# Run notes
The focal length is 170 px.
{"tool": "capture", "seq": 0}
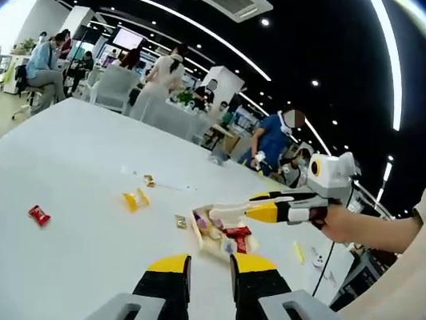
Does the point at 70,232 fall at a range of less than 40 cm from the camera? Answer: Yes.
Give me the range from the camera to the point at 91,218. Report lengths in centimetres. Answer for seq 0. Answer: 25.7 cm.
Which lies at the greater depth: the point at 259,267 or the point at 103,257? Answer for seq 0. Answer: The point at 103,257.
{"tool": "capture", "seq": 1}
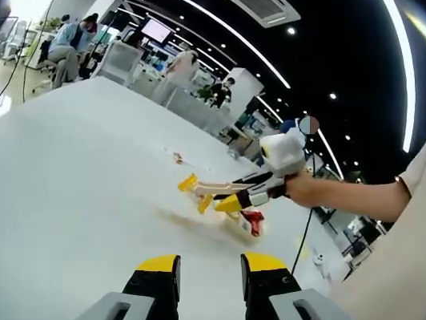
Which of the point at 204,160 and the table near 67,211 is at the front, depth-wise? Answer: The table near 67,211.
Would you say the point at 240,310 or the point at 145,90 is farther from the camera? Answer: The point at 145,90.
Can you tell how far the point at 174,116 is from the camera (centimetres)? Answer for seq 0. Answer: 127.6 cm.
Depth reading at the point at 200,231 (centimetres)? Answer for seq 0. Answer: 38.7 cm.
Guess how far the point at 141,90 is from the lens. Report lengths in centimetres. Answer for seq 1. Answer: 215.7 cm.
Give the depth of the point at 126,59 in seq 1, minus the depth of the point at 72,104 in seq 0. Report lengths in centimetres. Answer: 85.1 cm.
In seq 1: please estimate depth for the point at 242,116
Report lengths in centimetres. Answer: 413.3 cm.
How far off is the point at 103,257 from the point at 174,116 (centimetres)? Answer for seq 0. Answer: 119.0 cm.
